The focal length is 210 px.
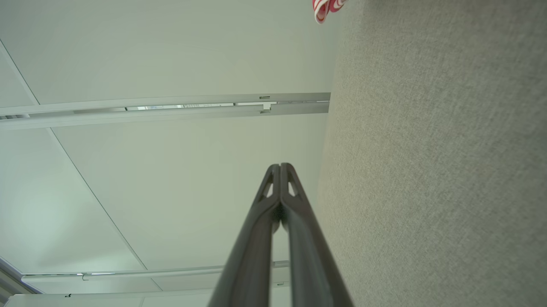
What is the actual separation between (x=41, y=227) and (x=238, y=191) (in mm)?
916

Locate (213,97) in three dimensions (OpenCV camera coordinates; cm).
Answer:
(-17.9, -16.7, 63.7)

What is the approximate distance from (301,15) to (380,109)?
458 millimetres

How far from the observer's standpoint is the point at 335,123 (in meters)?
0.34

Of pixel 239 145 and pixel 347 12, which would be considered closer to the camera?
pixel 347 12

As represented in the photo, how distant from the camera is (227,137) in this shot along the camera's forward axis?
70.7cm

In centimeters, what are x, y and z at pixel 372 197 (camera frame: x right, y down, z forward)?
(11.3, 5.0, 23.6)

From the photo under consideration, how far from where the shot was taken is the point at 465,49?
0.12 m

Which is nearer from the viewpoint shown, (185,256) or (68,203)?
(68,203)

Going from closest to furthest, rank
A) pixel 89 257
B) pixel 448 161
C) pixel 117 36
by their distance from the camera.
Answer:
pixel 448 161 → pixel 117 36 → pixel 89 257

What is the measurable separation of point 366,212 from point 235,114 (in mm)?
513

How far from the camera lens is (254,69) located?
0.60 meters

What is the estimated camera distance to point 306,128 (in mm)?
713

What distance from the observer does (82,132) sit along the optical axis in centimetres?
66.8

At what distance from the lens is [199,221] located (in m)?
0.90

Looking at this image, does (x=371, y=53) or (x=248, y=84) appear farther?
(x=248, y=84)

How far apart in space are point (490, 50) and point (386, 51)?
0.332 ft

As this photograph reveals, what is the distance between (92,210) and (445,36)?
1.15 meters

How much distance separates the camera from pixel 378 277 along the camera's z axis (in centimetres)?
23.4

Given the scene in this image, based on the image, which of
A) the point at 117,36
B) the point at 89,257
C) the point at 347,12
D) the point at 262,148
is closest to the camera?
the point at 347,12

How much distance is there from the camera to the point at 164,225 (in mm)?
904

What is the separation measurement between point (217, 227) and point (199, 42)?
72.9cm

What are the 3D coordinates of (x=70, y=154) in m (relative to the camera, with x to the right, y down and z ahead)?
(-0.698, 0.007, 0.705)
